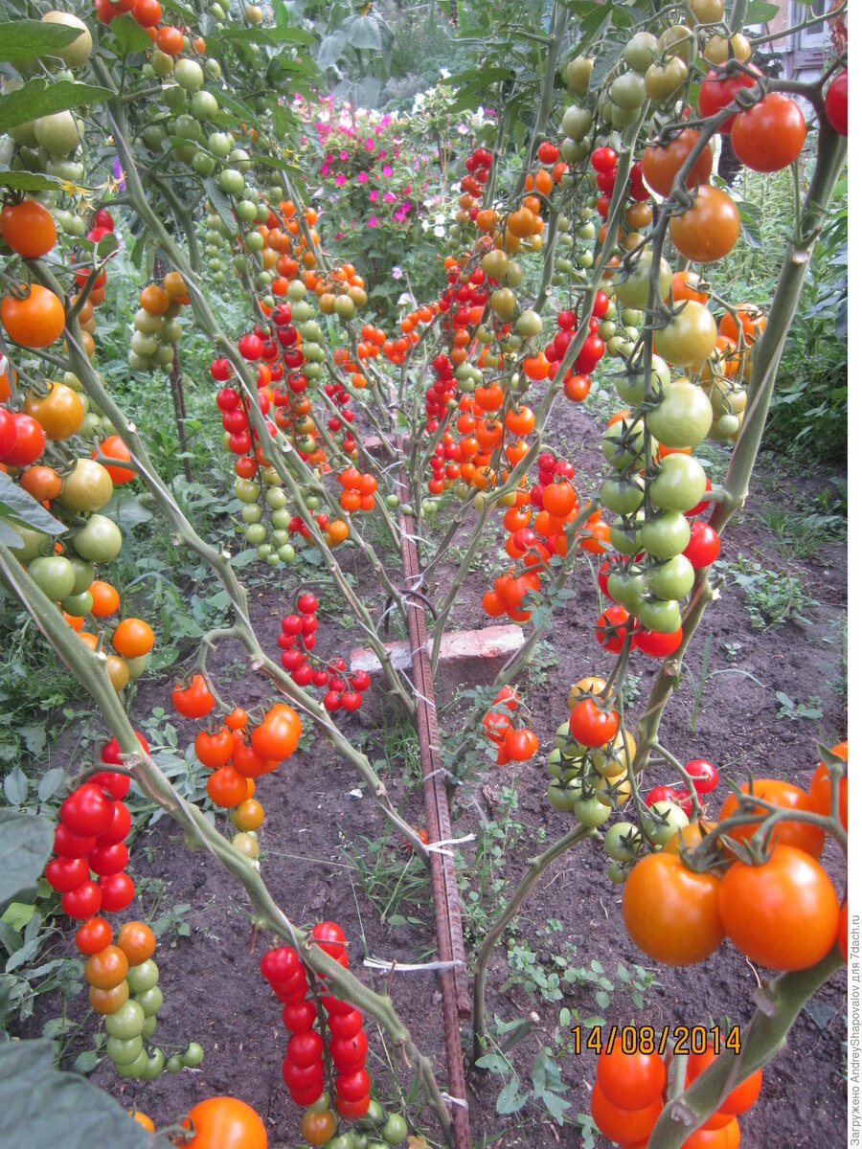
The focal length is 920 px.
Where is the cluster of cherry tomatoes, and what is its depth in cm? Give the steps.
Position in the image: (314, 666)
Edges: (287, 615), (351, 711)
Span in pixels = √((351 - 287)² + (711 - 615)²) = 115 px
Physical span ≈ 13.6 cm
Depth = focal length · physical span / span in pixels = 920 · 13.6 / 115 = 108.8 cm
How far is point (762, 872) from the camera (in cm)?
44.5
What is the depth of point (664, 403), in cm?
50.0
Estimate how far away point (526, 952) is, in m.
0.935
